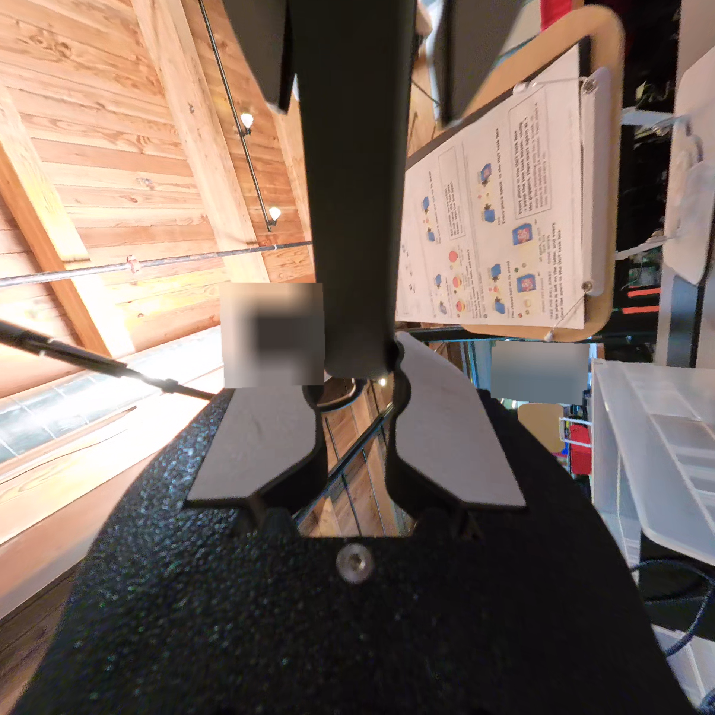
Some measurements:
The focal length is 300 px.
point [655, 588] camera distance ... 0.25 m
Euclidean distance point [368, 332] to the printed sheet at pixel [491, 216] ... 0.41 m
point [220, 94] to point [655, 588] dist ... 4.06 m
distance from camera to the printed sheet at pixel [491, 216] ... 0.42 m
lens-to-point [368, 332] distance ... 0.11 m
point [5, 181] ↔ point [70, 82] distance ... 0.91 m
